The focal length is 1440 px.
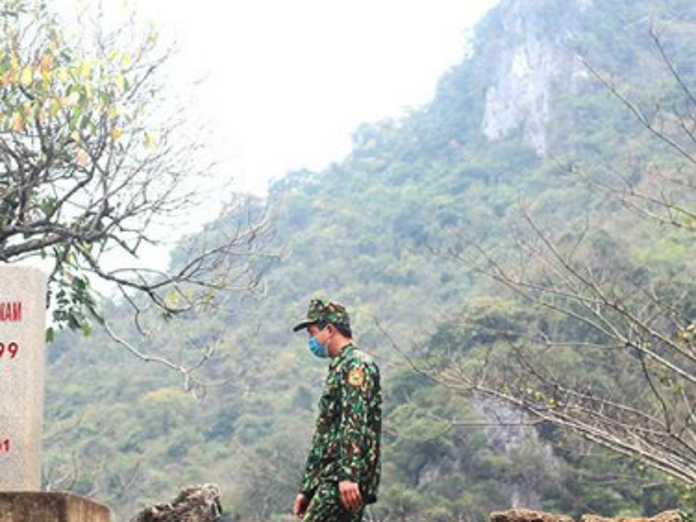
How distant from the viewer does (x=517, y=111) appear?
69.2 metres

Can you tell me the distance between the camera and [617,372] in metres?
19.4

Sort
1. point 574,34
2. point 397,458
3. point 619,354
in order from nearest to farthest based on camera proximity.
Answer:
point 619,354, point 397,458, point 574,34

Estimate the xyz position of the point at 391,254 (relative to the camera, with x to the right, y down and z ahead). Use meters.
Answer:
(1.37, -0.20, 45.63)

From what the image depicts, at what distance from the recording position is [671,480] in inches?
504

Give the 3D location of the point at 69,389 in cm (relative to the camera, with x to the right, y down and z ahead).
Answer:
(-730, 337, 3783)

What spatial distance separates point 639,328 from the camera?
1274cm

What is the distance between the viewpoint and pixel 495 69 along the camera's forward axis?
77715 millimetres

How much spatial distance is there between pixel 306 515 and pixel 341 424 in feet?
1.83

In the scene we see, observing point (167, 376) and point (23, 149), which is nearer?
point (23, 149)

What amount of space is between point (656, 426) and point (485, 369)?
1639 mm

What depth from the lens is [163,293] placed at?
48.5ft

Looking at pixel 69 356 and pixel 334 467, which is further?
pixel 69 356

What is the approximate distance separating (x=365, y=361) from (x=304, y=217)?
45.0 metres

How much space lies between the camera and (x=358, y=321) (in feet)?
125

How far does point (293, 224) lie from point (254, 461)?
25683 millimetres

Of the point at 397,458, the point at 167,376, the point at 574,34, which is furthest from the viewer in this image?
the point at 574,34

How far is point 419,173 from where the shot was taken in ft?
190

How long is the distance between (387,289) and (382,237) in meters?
4.27

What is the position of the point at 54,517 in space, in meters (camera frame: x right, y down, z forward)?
(-1.79, 1.56, 8.79)

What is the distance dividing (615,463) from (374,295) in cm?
2279

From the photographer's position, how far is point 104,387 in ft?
124

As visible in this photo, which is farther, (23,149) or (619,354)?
(619,354)
